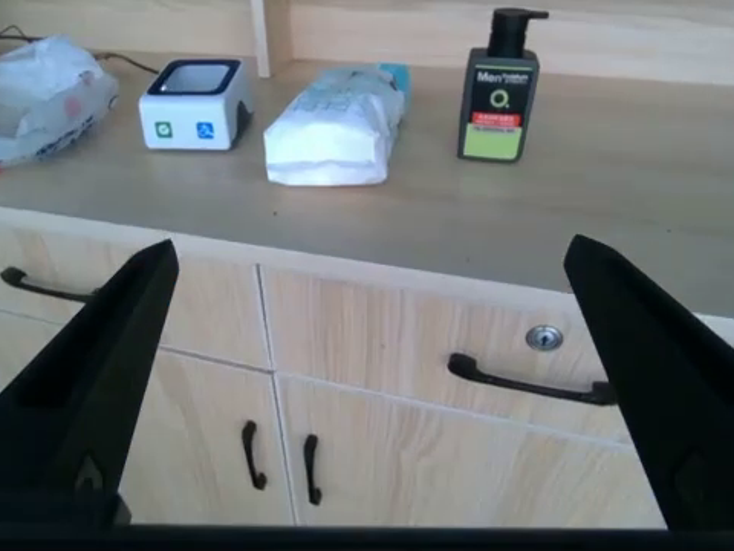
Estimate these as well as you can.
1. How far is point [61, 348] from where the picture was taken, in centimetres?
Approx. 7.9 cm
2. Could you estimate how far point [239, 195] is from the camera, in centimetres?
Approx. 44.0 cm
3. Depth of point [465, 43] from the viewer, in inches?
Approx. 28.9 in
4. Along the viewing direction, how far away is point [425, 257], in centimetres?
Approx. 38.4 cm
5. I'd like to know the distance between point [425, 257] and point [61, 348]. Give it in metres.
Approx. 0.321 m
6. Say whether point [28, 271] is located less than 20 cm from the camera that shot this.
No
